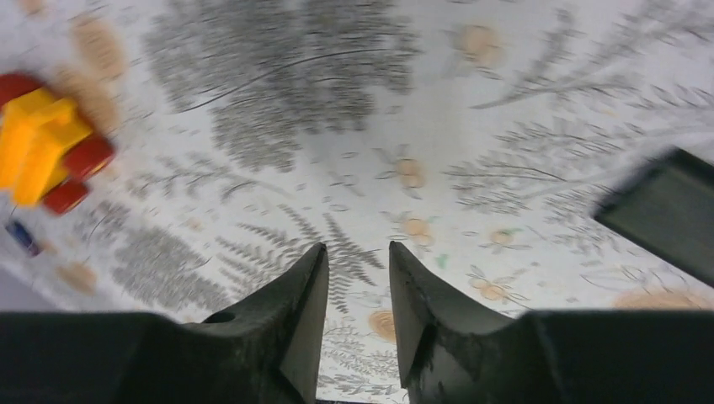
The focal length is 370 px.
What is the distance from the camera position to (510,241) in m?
0.18

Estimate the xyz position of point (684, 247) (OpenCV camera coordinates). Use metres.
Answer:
(0.129, 0.017, 0.143)

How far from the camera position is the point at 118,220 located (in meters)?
0.28

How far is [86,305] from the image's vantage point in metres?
0.43

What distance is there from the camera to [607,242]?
0.529ft

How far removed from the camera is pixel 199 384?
4.3cm

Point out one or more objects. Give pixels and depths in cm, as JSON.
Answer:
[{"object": "orange toy car", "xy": [38, 147], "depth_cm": 19.8}, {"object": "tabletop", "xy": [421, 100], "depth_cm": 14.7}]

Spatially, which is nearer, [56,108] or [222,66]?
[222,66]

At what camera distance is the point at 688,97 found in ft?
0.39

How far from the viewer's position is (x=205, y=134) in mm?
195

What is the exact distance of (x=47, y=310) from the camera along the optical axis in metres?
0.51

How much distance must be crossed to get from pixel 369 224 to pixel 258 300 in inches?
4.58

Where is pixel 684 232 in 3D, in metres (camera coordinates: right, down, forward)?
(0.126, 0.010, 0.139)

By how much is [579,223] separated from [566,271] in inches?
1.23

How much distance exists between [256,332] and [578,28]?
0.13 metres

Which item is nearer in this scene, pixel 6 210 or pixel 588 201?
pixel 588 201

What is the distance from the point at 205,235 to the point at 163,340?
237 mm

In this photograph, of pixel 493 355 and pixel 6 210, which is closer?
pixel 493 355
